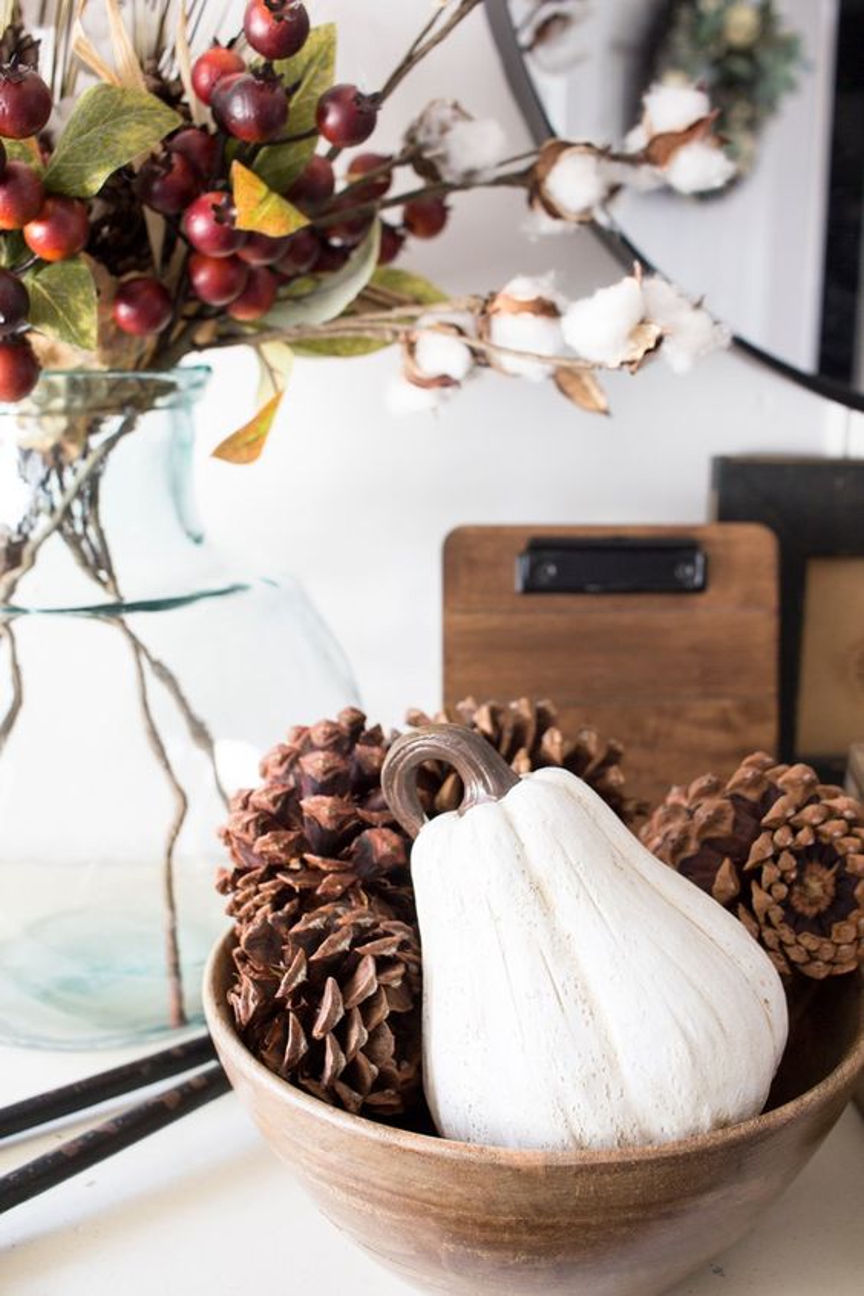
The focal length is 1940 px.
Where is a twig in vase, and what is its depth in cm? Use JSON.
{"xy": [169, 841], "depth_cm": 81.7}
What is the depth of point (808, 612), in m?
0.982
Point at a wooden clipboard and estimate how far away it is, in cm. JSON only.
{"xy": [625, 647], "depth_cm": 93.7}
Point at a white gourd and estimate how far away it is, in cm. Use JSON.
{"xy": [575, 968], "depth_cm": 61.4}
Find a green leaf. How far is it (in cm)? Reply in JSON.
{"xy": [302, 106], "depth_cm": 77.3}
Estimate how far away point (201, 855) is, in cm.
83.7
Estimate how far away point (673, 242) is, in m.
0.927
